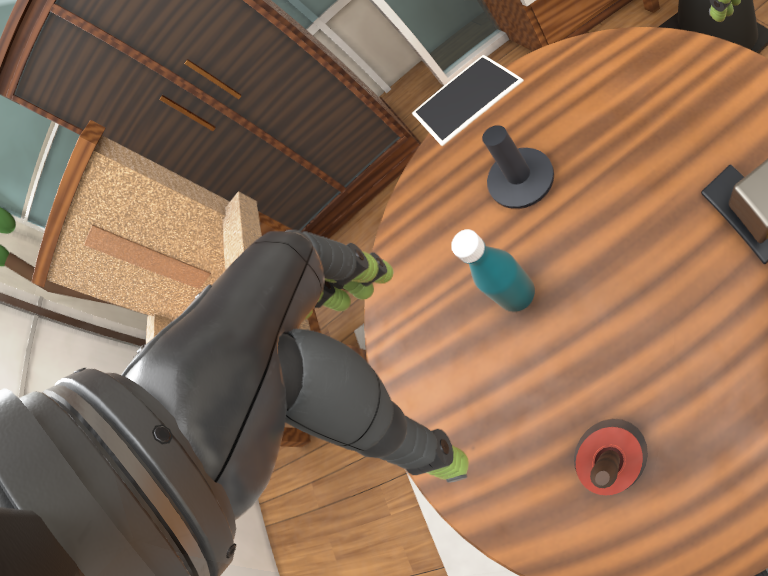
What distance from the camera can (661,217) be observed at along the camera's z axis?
0.383 m

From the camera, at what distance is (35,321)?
3.944 ft

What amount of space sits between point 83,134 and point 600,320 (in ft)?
4.092

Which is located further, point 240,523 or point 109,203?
point 240,523

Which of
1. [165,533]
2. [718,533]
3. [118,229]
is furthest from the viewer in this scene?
[118,229]

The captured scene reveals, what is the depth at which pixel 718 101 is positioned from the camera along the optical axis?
345 millimetres

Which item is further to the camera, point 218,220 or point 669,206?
point 218,220

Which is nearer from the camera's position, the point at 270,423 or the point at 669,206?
the point at 270,423

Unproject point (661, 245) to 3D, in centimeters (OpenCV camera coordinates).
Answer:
(35.0, -5.4, 37.5)

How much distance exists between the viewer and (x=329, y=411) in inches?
3.89

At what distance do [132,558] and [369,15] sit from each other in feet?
7.382

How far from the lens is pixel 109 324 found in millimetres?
1586

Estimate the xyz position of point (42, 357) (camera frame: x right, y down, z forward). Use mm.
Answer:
(-1556, 317, 1162)

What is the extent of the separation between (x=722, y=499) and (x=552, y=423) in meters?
0.244

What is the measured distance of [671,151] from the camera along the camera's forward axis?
388 mm

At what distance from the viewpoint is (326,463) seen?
1.486m

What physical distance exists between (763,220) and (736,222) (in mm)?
56

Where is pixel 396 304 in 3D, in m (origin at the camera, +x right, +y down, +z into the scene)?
(0.020, 0.027, 0.607)

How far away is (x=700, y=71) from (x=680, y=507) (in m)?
0.628

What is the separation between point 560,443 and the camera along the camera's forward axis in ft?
1.269

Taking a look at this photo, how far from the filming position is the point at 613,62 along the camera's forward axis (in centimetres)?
47.4

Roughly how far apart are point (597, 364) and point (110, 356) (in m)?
1.987

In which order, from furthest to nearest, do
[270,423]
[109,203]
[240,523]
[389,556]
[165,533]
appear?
[240,523]
[389,556]
[109,203]
[270,423]
[165,533]
